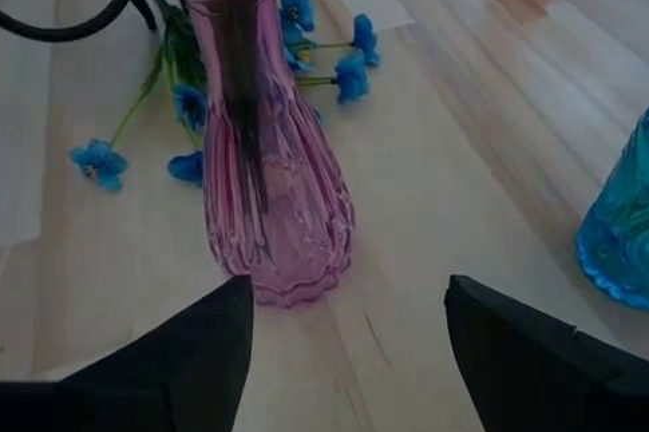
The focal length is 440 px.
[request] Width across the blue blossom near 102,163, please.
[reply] 2.2 cm
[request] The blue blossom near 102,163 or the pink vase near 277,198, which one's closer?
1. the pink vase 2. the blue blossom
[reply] 1
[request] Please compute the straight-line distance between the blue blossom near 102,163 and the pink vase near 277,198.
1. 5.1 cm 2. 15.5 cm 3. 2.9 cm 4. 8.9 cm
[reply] 2
